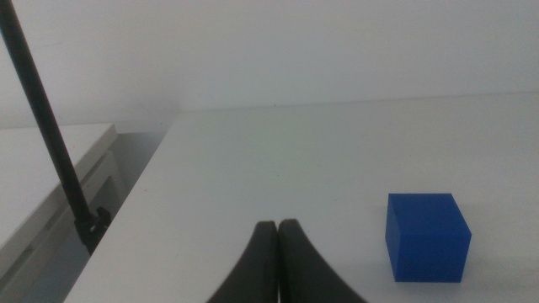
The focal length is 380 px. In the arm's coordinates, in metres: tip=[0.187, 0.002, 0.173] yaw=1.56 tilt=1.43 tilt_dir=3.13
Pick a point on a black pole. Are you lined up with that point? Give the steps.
Black pole: pixel (50, 134)
Where the gripper would land, going straight down: below the image
Gap right in the image: about -0.239 m
Gap up in the image: about 0.278 m
Image right, in the arm's axes = (cos(yaw), sin(yaw)) = (cos(1.56), sin(1.56)) = (0.011, 1.000)
Image up, in the arm's axes = (-sin(yaw), cos(yaw)) = (-1.000, 0.011)
Move = gap right * image right + gap up * image up = -0.239 * (0.011, 1.000) + 0.278 * (-1.000, 0.011) = (-0.281, -0.236) m
New position = tip + move = (0.187, 0.002) + (-0.281, -0.236) = (-0.094, -0.234) m
Length of the move = sqrt((-0.281)^2 + (-0.236)^2) = 0.367 m
Lined up (within 0.02 m)? 0.367 >= 0.02, so no
